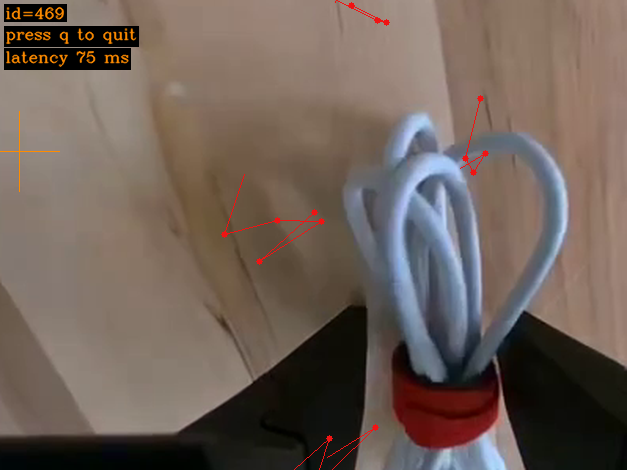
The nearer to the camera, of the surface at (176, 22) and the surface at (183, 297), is the surface at (176, 22).
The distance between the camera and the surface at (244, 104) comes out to nine centimetres.
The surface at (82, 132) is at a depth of nine centimetres.
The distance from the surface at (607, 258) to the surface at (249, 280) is eight centimetres.
